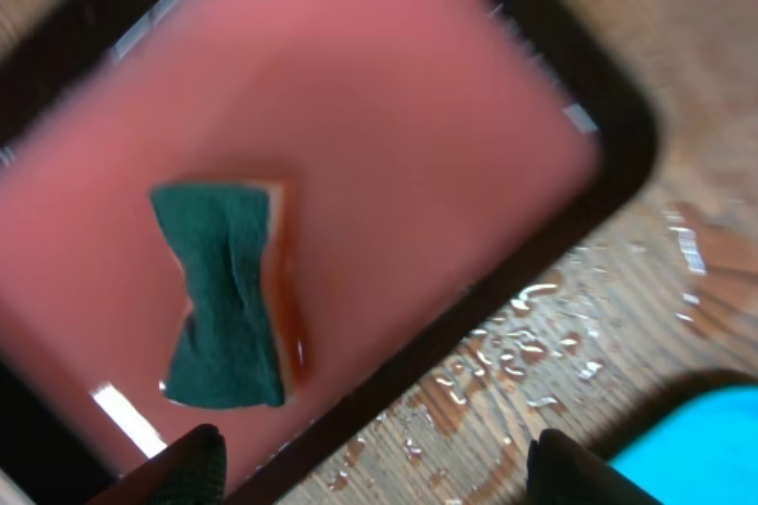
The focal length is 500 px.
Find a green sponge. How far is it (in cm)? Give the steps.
Position in the image: (212, 213)
Edges: (208, 182), (226, 408)
Span in the image = sqrt((226 - 208)**2 + (408 - 182)**2) = 227 px
Actual span ~ 8.7 cm
Distance from the camera = focal length * actual span / span in the image = 500 * 8.7 / 227 = 19.2 cm
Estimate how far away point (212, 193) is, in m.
0.184
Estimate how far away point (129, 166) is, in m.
0.210
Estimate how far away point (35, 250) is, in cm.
21.3
